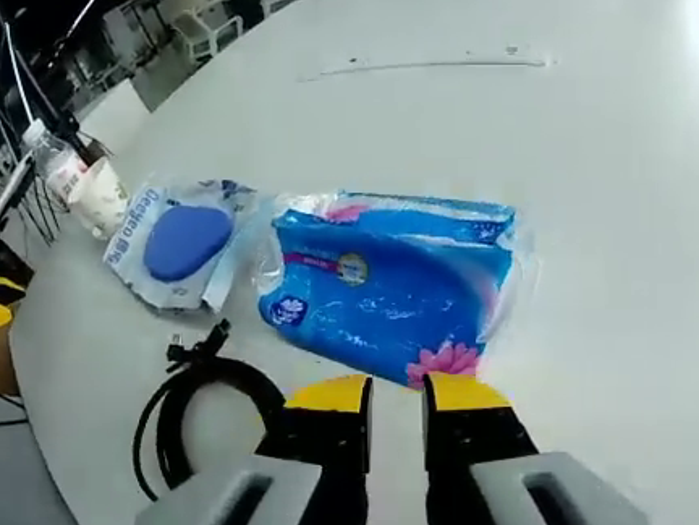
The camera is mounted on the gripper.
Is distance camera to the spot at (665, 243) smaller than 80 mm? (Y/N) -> N
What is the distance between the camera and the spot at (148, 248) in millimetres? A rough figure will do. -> 280
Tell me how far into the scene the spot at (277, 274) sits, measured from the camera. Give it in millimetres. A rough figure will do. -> 200
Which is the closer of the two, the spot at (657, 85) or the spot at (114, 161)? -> spot at (657, 85)
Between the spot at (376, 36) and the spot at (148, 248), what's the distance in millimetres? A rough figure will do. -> 406
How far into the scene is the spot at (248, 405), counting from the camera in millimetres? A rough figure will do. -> 179
